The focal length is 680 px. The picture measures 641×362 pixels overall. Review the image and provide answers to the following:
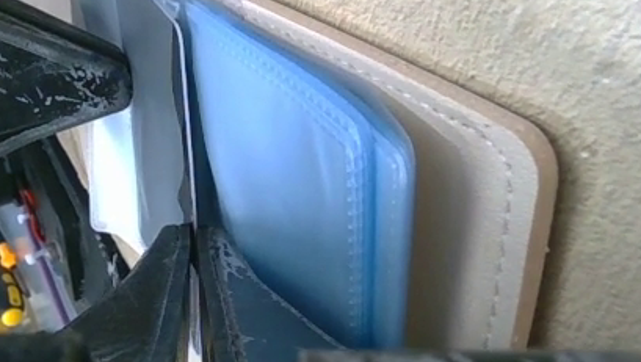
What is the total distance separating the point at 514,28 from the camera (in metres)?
0.072

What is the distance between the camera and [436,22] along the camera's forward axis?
0.264ft

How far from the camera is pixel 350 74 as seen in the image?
92 mm

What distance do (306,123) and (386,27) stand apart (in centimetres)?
2.0

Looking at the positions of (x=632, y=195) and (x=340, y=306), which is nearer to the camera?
(x=632, y=195)

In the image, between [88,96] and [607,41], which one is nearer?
[607,41]

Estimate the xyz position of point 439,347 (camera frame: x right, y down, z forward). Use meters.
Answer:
(0.016, 0.023, 0.103)

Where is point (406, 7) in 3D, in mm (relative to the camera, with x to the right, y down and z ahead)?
(10, -21, 84)

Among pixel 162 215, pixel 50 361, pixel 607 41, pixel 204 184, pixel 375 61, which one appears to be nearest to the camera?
pixel 50 361

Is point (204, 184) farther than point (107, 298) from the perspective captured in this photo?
Yes

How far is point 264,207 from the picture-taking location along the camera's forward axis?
12.2 cm

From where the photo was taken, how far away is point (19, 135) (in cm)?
16.1

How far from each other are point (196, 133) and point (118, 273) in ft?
0.549

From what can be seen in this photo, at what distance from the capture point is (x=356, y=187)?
0.089 m

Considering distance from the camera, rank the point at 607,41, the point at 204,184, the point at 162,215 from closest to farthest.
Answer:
the point at 607,41 → the point at 204,184 → the point at 162,215

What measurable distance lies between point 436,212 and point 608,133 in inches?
1.11

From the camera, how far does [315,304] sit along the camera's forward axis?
112 mm

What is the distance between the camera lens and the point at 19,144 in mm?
162

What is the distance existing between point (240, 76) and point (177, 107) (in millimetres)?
35

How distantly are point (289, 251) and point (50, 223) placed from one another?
10.49 inches

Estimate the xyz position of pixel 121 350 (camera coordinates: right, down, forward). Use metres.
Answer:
(-0.022, 0.019, 0.075)

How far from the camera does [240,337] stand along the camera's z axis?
3.24 inches

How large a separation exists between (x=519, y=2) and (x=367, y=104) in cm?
2.3
